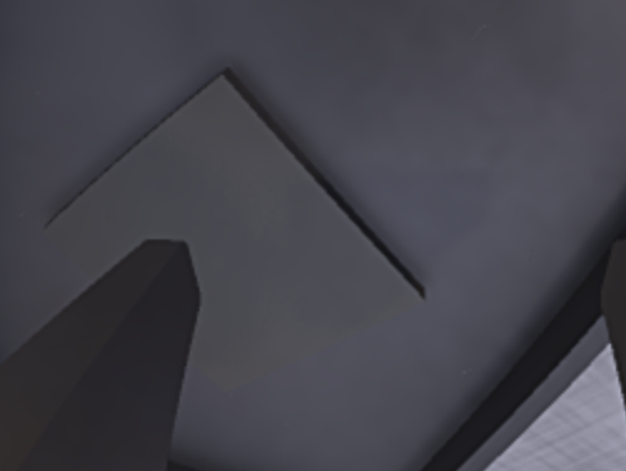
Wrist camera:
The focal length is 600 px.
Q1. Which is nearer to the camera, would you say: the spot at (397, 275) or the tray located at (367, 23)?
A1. tray located at (367, 23)

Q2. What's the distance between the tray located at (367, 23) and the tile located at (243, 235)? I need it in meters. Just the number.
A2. 0.05

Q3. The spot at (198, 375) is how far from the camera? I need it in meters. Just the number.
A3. 0.17

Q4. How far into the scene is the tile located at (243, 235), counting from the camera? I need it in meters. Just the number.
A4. 0.13

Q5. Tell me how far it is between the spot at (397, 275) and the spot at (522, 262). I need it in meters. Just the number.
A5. 0.03

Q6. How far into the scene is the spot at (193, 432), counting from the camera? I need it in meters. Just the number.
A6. 0.19

